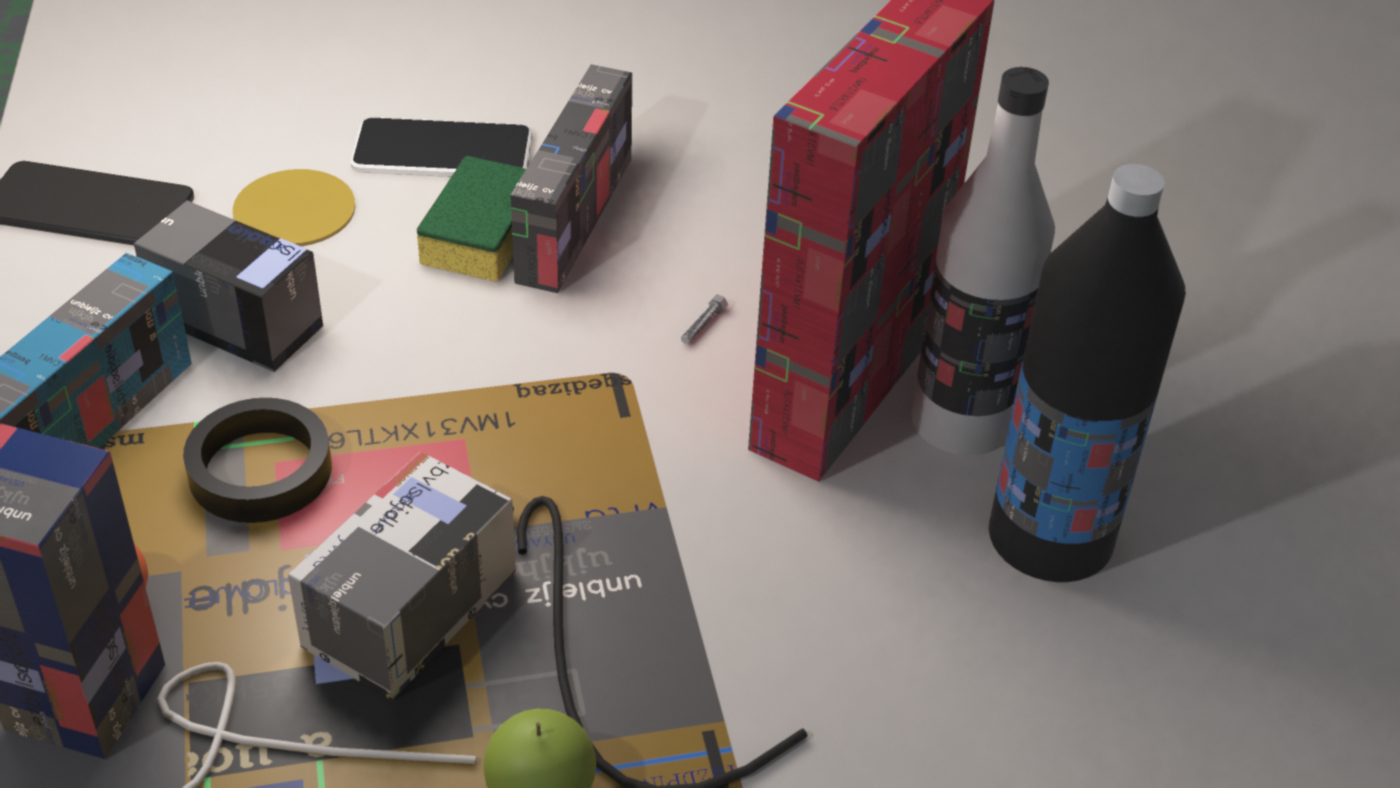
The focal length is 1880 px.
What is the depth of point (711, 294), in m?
1.490
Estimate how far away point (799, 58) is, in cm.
173.5
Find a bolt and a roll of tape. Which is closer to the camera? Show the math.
Bolt: at (705, 317), depth ≈ 145.6 cm
Roll of tape: at (267, 495), depth ≈ 128.5 cm
Depths: 128.5 < 145.6
Answer: roll of tape
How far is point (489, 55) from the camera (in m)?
1.720
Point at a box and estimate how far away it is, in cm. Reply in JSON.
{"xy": [69, 597], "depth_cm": 106.4}
